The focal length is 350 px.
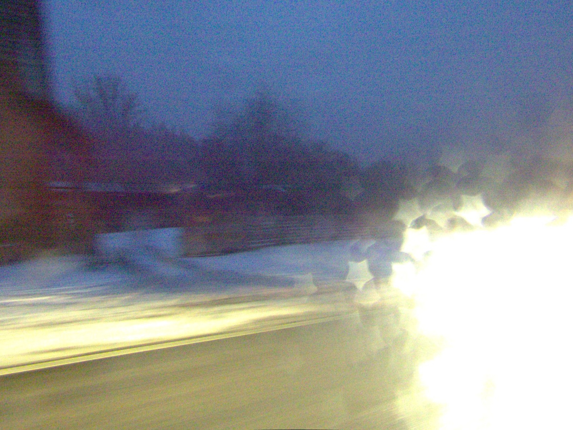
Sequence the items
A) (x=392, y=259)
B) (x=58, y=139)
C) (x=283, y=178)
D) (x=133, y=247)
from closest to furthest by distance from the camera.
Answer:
(x=392, y=259) → (x=58, y=139) → (x=133, y=247) → (x=283, y=178)

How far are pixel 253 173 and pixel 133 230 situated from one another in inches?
642

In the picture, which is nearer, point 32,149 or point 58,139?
point 32,149

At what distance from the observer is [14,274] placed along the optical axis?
26.1ft

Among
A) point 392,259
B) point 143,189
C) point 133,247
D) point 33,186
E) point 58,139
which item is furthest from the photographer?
point 143,189

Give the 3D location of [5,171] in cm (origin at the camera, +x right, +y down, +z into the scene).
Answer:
(-802, -119, 1043)

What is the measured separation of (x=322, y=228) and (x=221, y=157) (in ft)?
35.2

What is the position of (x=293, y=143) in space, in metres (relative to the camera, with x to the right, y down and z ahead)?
(0.55, -4.87, 25.20)

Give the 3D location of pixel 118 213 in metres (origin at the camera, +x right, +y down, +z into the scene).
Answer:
(-18.61, -0.17, 39.91)

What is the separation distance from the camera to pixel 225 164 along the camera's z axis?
76.6 ft

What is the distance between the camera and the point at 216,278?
25.7ft

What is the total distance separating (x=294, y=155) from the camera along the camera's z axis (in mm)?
29119

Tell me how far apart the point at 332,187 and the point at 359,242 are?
32.4 metres

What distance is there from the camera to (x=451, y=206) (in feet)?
79.0

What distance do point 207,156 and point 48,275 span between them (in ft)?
61.6

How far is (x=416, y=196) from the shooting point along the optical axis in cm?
2582

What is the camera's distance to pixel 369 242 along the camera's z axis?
15322 mm

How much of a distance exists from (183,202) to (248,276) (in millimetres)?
40697

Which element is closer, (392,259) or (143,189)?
(392,259)

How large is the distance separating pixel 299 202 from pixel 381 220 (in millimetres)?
39244

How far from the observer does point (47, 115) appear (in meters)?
11.2

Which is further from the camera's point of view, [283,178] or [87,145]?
[283,178]

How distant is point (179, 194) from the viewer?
54490mm
